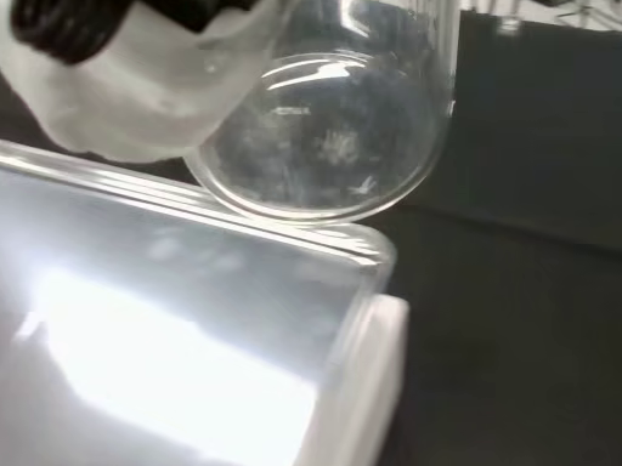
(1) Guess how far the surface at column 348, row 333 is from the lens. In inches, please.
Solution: That's 9.0 in.
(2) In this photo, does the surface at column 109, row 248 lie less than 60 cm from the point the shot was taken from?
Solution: yes
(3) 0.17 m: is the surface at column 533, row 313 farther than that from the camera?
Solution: yes
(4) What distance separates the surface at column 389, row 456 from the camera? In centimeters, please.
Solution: Approximately 28.7 cm.
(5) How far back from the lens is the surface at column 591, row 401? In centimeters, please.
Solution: Maybe 31.3 cm.
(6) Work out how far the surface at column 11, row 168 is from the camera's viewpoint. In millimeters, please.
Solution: The depth is 300 mm.
